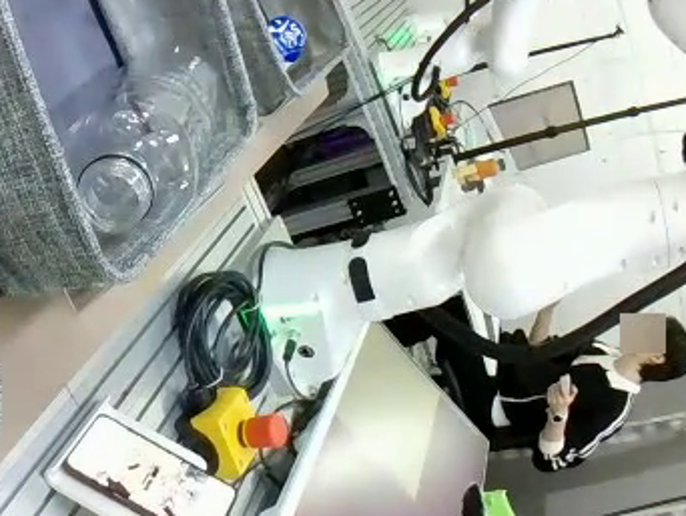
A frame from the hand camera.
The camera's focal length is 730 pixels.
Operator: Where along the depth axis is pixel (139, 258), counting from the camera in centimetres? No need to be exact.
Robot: 39 centimetres
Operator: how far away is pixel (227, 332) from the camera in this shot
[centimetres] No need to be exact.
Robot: 86 centimetres
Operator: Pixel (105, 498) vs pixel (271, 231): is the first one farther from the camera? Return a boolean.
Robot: False
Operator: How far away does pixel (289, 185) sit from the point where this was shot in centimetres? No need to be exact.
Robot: 235 centimetres
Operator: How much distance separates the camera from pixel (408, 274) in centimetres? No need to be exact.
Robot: 90 centimetres
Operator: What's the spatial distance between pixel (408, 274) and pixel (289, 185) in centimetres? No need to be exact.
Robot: 149 centimetres
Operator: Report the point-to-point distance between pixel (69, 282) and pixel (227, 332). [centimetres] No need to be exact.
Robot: 50 centimetres
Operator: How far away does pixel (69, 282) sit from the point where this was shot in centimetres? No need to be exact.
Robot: 36 centimetres
